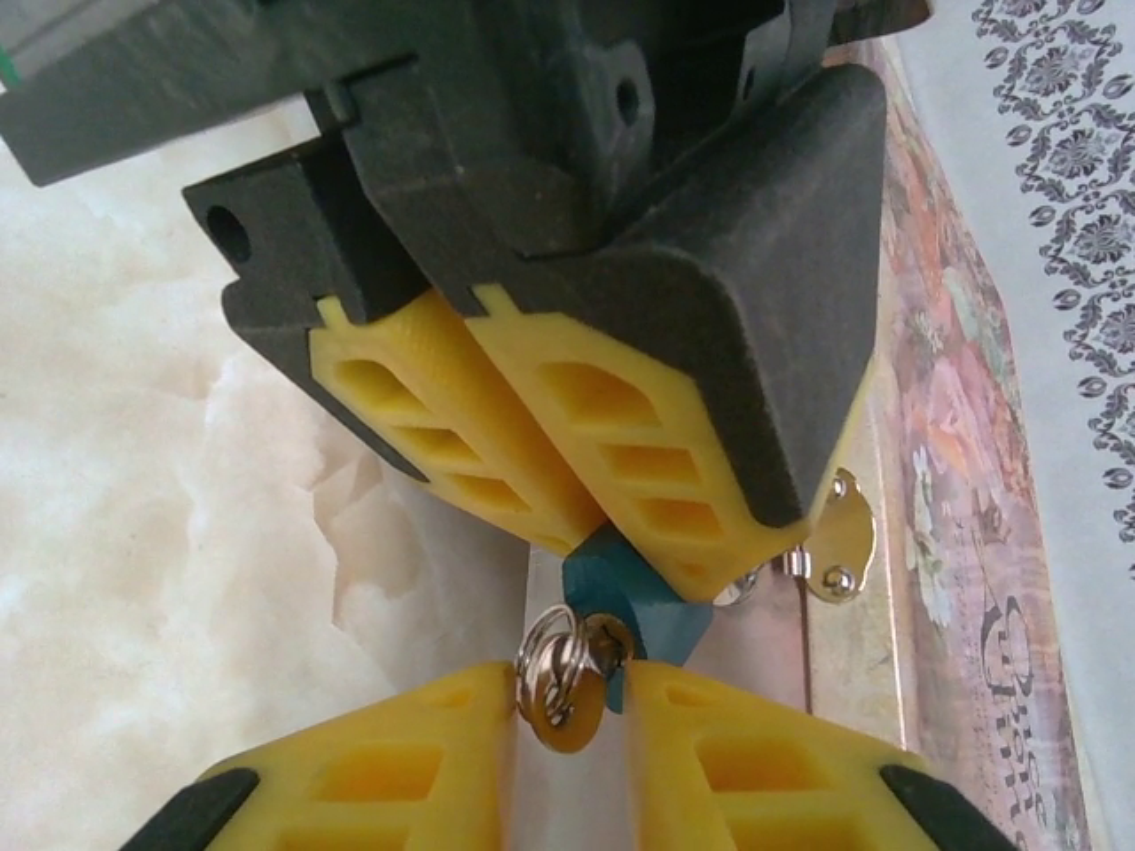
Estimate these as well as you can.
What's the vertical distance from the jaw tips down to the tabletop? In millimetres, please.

102 mm

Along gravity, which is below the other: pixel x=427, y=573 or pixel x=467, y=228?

Pixel x=427, y=573

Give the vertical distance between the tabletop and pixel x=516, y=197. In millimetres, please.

148 mm

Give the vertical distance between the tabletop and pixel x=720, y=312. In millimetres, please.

153 mm

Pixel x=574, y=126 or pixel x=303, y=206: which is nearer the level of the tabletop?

Pixel x=303, y=206

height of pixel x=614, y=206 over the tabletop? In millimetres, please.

152 mm

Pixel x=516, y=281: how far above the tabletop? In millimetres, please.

141 mm

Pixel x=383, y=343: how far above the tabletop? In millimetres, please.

118 mm

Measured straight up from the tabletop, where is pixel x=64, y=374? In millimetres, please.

0 mm

